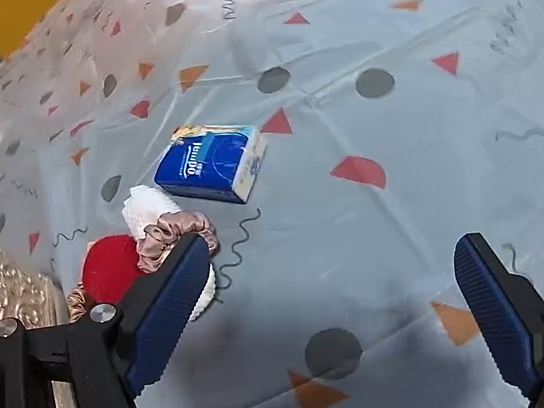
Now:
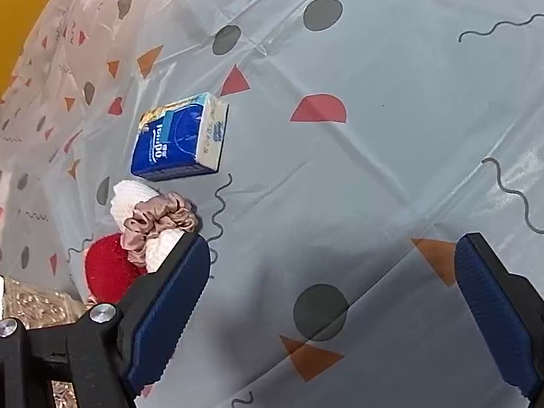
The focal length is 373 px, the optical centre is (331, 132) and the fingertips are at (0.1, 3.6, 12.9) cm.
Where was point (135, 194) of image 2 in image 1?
[155, 202]
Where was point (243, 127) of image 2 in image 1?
[280, 167]
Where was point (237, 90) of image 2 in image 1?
[279, 131]
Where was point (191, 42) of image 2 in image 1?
[238, 71]
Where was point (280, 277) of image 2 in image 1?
[296, 315]
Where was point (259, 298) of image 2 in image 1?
[272, 330]
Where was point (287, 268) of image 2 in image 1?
[305, 308]
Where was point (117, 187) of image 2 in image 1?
[135, 190]
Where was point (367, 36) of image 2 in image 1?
[414, 115]
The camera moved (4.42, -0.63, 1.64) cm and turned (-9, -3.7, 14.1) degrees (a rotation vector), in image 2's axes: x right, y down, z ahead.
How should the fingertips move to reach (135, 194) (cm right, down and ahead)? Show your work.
Match in image 1: (155, 202)
Lens distortion: too large to triangulate
Estimated depth ~ 23.8 cm
Right of the camera ~ -14.0 cm
Down from the camera ~ 4.4 cm
Offset = (right, down, depth) - fingertips = (-14.0, 4.4, 23.8) - (0.1, 3.6, 12.9) = (-14.1, 0.8, 10.9) cm
Between the fingers? no
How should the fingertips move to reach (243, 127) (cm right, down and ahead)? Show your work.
Match in image 1: (280, 167)
Lens distortion: small
Corrected for the turn = (280, 167) rotated by (9, 3.7, -14.1) degrees = (307, 117)
Parallax in x = 307 - 243 = 64 px
Pixels from centre = 307 - 331 = -24 px
Depth = (focal length * move right - pixels from centre * move ahead) / parallax = (373 * 4.42 - (-24) * 1.64) / 64 = (1648.66 - (-39.36)) / 64 = 1688.02 / 64 = 26.4 cm
Right of the camera = (x - centre x) * depth / focal length = (243 - 331) * 26.4 / 373 = -6.2 cm
Down from the camera = (y - centre y) * depth / focal length = (127 - 132) * 26.4 / 373 = -0.4 cm
Offset = (right, down, depth) - fingertips = (-6.2, -0.4, 26.4) - (0.1, 3.6, 12.9) = (-6.3, -4.0, 13.5) cm
Between the fingers? no
